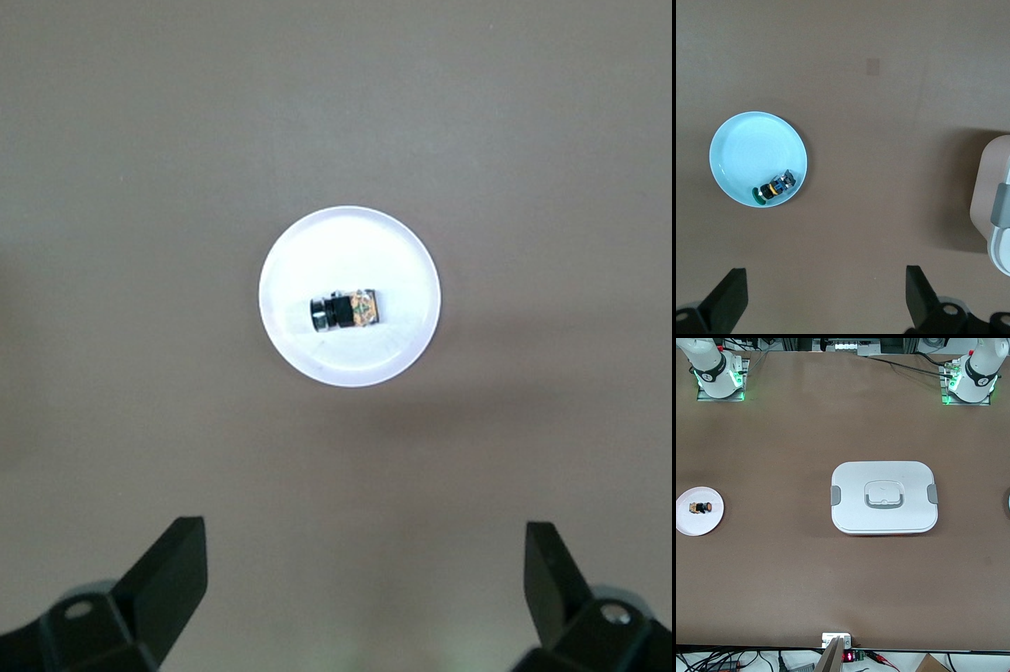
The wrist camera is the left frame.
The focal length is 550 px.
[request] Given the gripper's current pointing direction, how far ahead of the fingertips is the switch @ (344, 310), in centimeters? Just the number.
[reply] 40.1
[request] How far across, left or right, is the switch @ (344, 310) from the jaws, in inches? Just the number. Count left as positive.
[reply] 1.9
